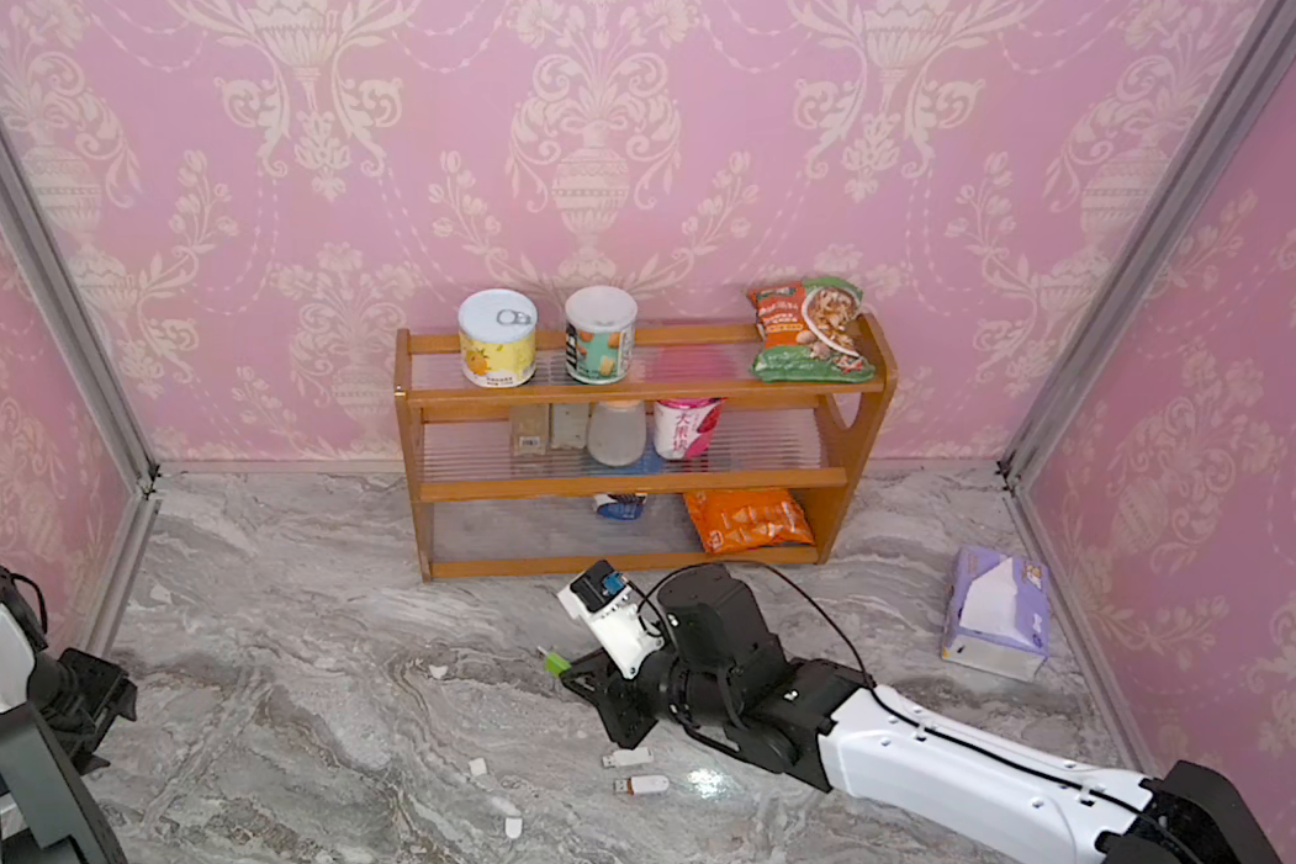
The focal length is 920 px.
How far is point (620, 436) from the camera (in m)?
1.00
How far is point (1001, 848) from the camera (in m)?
0.52
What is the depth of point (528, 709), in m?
1.00
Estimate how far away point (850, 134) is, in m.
0.91
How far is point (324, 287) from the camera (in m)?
1.05
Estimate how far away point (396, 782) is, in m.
0.95
